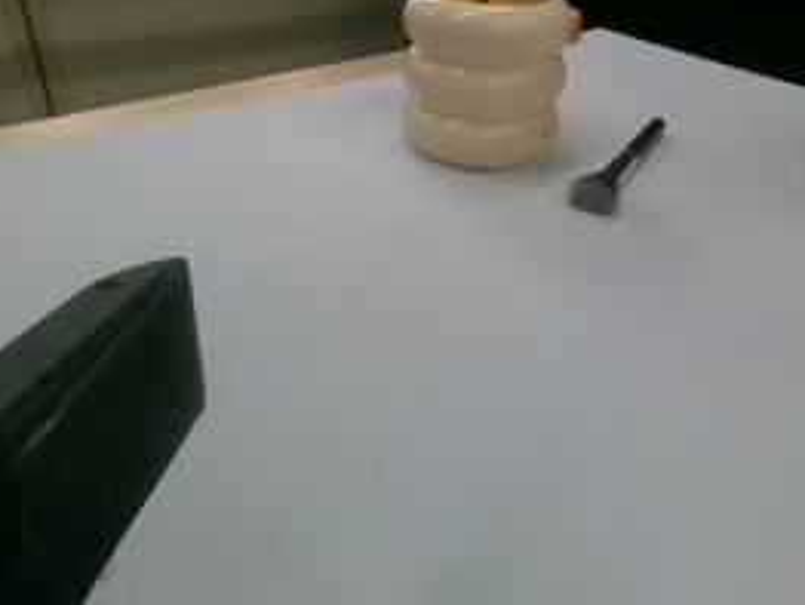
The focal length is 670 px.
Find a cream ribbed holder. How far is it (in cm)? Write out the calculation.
Location: (486, 62)
Opposite edges: (404, 73), (563, 73)
Size in the image = 563 - 404 = 159 px
True size: about 9.6 cm
Distance from the camera = focal length * true size / size in the image = 670 * 9.6 / 159 = 40.5 cm
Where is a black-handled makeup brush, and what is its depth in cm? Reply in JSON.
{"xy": [594, 191], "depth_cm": 37.3}
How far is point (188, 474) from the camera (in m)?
0.211
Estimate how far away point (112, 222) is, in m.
0.336
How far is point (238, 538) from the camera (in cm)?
19.3
